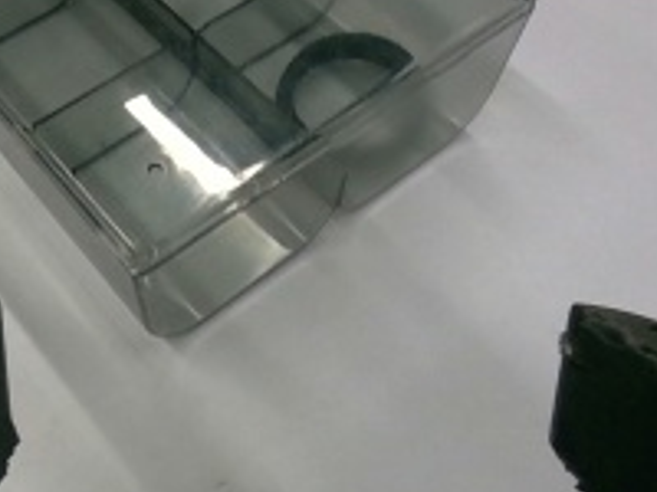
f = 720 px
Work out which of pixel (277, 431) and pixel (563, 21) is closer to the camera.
pixel (277, 431)
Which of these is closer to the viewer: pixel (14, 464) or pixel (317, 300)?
pixel (14, 464)
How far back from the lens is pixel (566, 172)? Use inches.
8.7 inches
